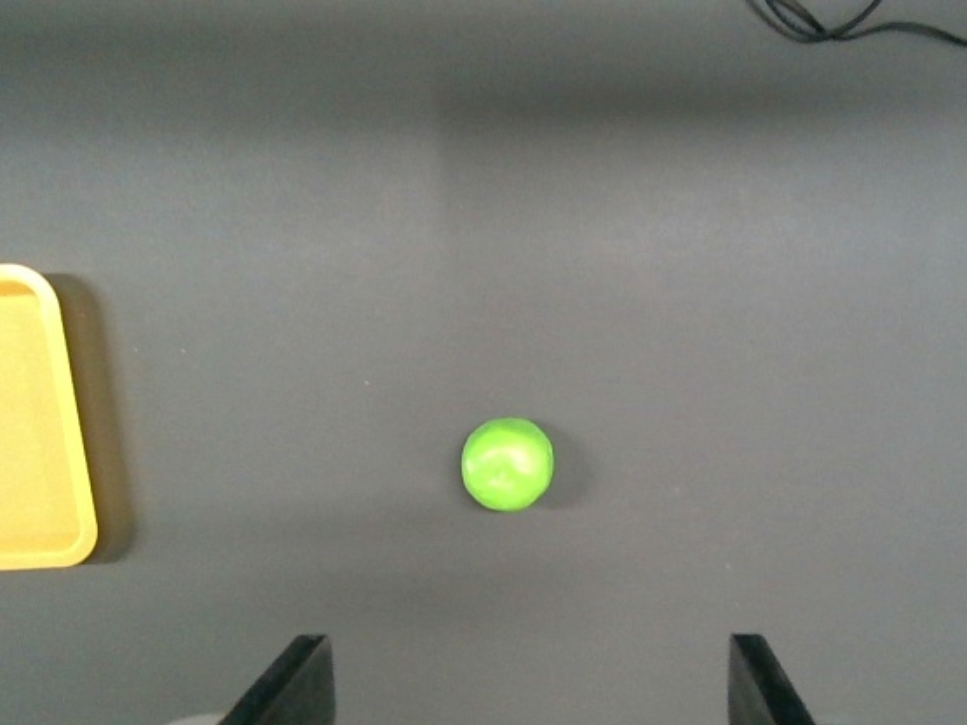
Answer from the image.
Please report the distance between the lens and the apple. ~0.543 m
Planning a pinch grasp on the apple: how wide is it? ~0.078 m
